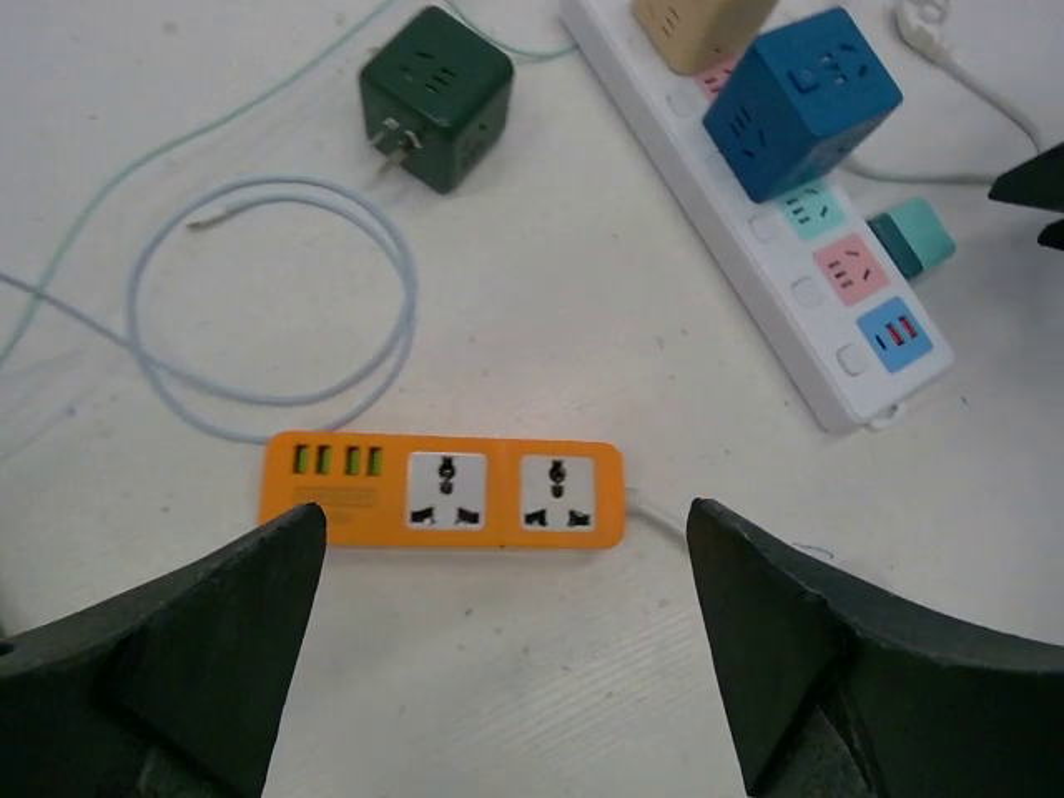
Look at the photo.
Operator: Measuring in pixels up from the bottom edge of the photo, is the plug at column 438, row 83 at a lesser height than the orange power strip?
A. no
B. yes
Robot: A
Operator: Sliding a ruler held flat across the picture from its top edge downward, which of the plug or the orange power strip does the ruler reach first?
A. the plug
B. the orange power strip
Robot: A
